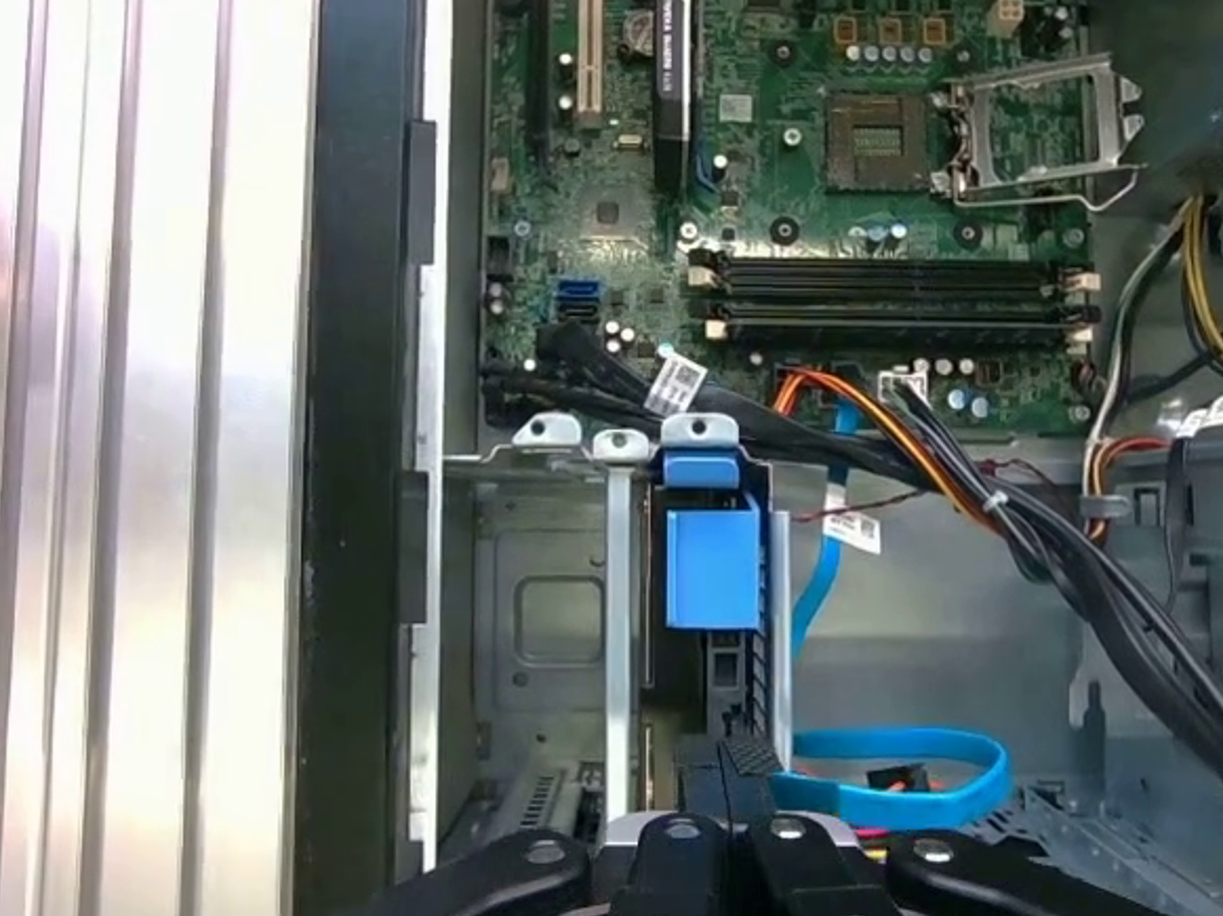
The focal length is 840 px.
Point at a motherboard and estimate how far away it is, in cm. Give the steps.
Pixel: (729, 125)
Opposite edges: (489, 185), (1070, 185)
Size in pixels = 1070 - 489 = 581 px
Physical size ~ 23.2 cm
Depth = focal length * physical size / size in pixels = 840 * 23.2 / 581 = 33.5 cm
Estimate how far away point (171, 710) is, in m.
0.334
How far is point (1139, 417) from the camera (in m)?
0.341
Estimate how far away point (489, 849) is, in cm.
10.7
